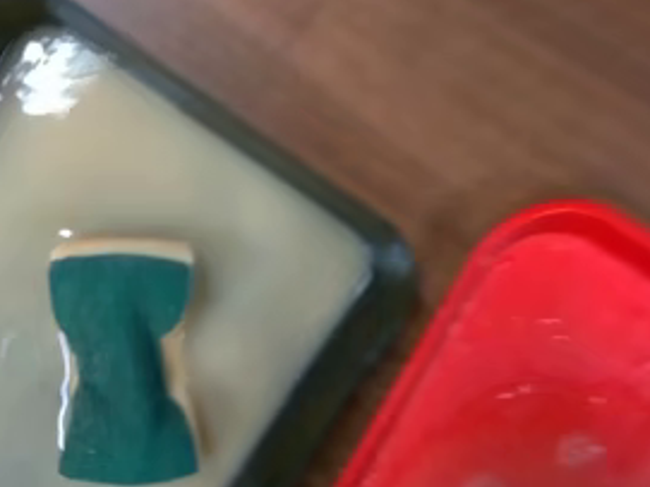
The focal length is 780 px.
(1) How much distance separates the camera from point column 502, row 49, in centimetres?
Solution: approx. 33.0 centimetres
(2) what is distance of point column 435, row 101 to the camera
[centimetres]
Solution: approx. 32.8 centimetres
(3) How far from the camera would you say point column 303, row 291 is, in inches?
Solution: approx. 12.7 inches
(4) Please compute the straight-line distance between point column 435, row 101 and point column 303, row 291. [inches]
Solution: approx. 3.8 inches
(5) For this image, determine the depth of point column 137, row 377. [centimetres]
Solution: approx. 29.2 centimetres
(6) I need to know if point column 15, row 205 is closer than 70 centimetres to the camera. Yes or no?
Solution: yes
